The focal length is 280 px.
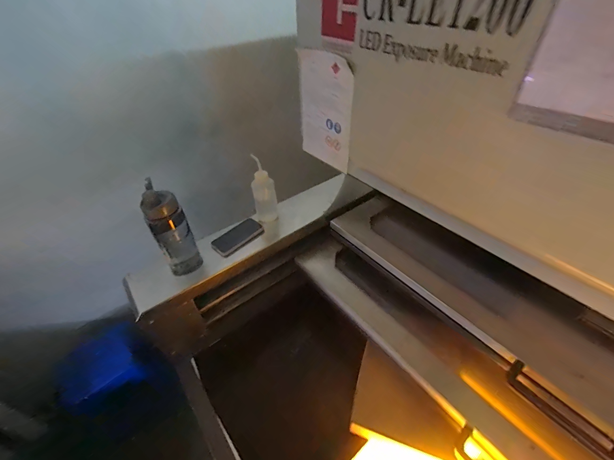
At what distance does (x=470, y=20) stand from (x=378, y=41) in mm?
193

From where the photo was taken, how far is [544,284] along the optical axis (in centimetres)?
73.9

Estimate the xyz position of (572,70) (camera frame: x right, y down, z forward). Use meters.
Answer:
(0.353, -0.212, 0.377)

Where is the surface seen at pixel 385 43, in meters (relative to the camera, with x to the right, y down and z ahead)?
(0.160, -0.379, 0.579)

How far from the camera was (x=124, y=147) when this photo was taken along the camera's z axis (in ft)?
2.80

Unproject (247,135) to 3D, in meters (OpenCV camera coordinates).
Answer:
(-0.295, -0.466, 1.401)

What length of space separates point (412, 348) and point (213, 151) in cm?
109.3

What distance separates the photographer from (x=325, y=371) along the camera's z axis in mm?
932

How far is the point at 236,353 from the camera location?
953 millimetres

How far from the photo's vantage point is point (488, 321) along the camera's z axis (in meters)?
0.81

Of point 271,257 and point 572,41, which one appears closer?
point 572,41

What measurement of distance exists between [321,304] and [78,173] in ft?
2.70

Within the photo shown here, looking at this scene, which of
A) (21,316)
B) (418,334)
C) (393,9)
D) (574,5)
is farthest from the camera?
(21,316)

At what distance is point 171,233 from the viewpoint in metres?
0.71

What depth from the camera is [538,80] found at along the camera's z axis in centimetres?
40.8

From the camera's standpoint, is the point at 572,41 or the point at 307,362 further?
the point at 307,362

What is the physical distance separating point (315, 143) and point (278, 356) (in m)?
0.71

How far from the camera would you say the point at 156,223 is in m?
0.67

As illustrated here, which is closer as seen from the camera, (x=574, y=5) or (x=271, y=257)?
(x=574, y=5)

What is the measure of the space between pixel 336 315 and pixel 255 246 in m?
0.37

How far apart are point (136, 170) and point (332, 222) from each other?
0.70m

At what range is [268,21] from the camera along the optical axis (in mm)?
1034

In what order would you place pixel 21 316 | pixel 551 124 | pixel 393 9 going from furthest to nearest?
1. pixel 21 316
2. pixel 393 9
3. pixel 551 124
